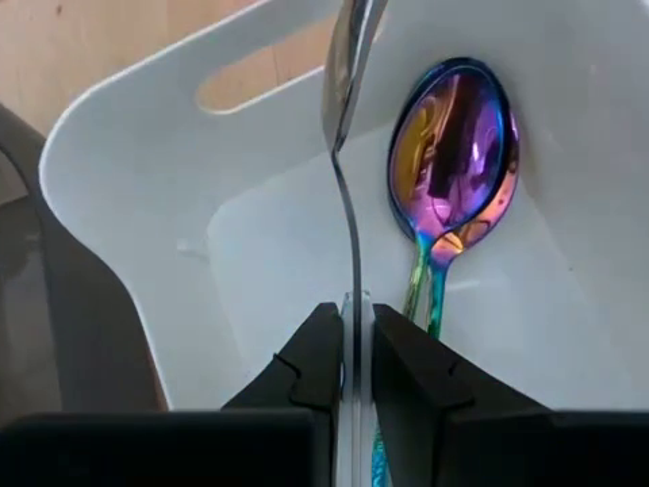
What's the range from the camera to the iridescent spoon at (453, 149)? 14.2 cm
From the camera's point of view, is the surface at (79, 388) more than 8.9 cm away? Write 1 for yes and 0 for no. 1
Tell me the distance between the camera and the thin silver utensil at (346, 203). 16.7 cm
Give me the direct distance from the iridescent spoon at (453, 149) to the thin silver utensil at (346, 203). 4.4 cm
So how far away from us is the surface at (377, 325) in this picture? 9.1 cm
How much is the distance from the surface at (79, 388) to the surface at (537, 217)? 19.0 cm
How far apart, point to point, are the surface at (89, 405) and the surface at (377, 325)? 14.3 cm
Can you tell how far the surface at (450, 364) is from the camera? 7.3 cm
